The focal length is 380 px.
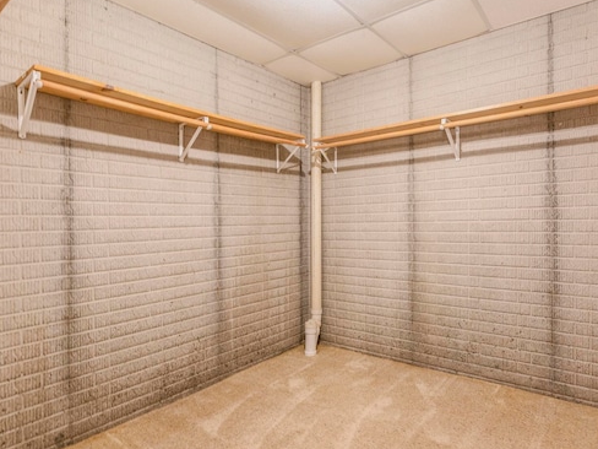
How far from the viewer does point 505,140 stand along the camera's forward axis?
99.0 inches

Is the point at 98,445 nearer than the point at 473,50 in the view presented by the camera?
Yes

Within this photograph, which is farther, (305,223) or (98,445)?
(305,223)

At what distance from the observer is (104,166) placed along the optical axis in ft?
7.46

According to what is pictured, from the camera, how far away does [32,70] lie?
5.78ft

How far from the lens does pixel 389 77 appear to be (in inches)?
122

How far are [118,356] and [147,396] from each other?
0.34 meters

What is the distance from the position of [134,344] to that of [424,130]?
2362 millimetres

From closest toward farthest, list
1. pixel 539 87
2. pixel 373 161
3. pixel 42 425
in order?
pixel 42 425 < pixel 539 87 < pixel 373 161

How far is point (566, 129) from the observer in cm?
227

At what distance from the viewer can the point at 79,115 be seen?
2171mm

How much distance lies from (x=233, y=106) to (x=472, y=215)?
197cm

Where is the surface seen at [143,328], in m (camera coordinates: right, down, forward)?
(-0.95, 0.64, 2.43)

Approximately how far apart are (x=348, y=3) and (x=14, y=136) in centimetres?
193

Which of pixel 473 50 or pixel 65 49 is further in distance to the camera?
pixel 473 50

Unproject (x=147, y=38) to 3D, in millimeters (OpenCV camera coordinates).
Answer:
(-941, -1165, 2464)

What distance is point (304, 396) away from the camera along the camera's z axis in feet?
8.21

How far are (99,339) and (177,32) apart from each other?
200cm

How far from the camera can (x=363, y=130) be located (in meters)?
2.88

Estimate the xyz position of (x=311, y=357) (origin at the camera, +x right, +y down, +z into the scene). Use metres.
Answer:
(0.12, 1.12, 3.22)

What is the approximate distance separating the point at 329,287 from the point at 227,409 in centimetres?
143

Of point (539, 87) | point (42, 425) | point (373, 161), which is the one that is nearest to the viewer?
point (42, 425)

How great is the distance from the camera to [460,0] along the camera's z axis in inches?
86.5
